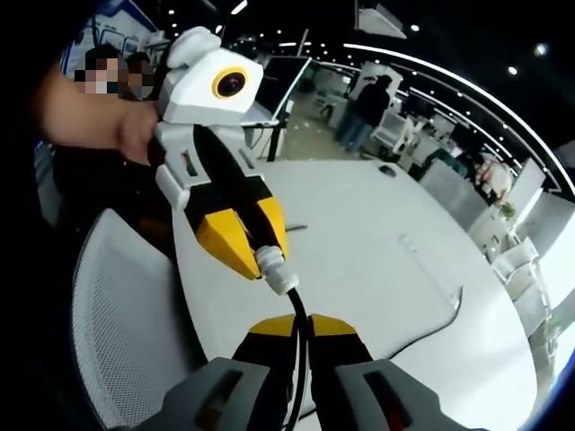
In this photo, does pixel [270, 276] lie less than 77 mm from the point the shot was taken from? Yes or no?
No
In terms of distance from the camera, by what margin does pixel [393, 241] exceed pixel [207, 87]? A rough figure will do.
411 mm
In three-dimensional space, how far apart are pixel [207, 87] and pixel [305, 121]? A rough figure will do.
4238 mm
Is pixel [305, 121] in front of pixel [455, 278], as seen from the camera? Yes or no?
No
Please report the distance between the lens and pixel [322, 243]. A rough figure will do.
438 mm
